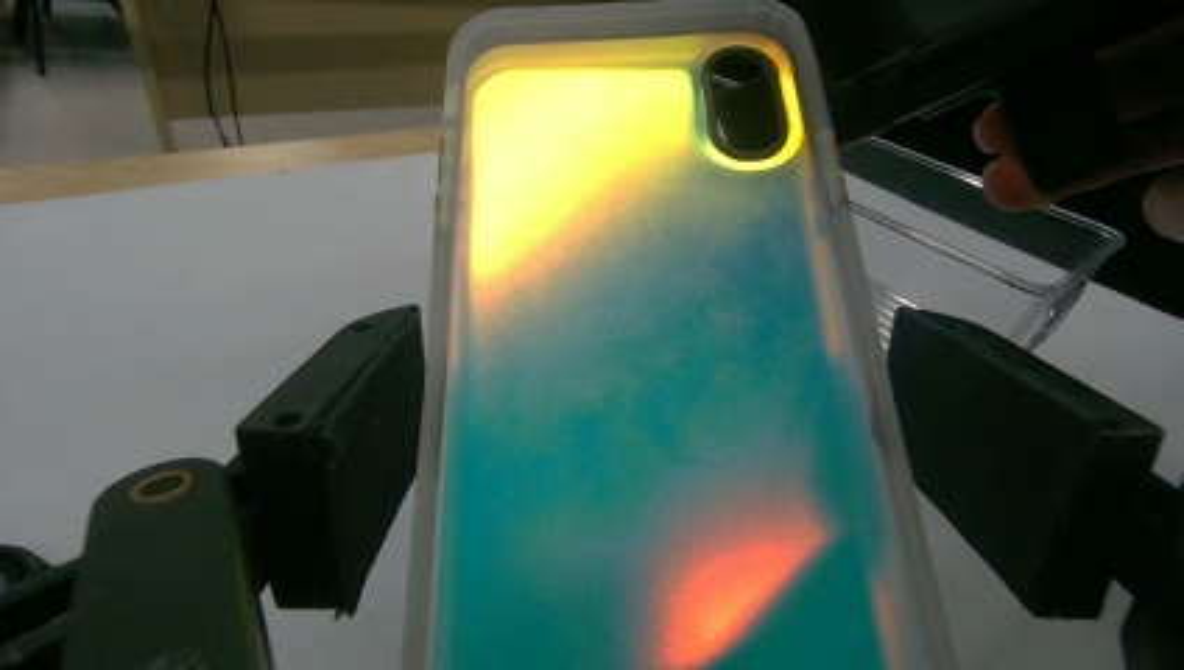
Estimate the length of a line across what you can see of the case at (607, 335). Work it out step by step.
Actual size ≈ 6.5 cm
Endpoints: (431, 335), (875, 335)
Apparent size = 875 - 431 = 444 px
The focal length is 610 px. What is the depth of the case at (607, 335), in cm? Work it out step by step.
Depth = focal length · actual size / apparent size = 610 · 6.5 / 444 = 8.9 cm
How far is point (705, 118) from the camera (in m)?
0.105
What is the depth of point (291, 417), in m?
0.068
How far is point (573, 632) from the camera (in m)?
0.075
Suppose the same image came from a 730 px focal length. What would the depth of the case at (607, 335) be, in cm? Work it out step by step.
Depth = focal length · actual size / apparent size = 730 · 6.5 / 444 = 10.7 cm
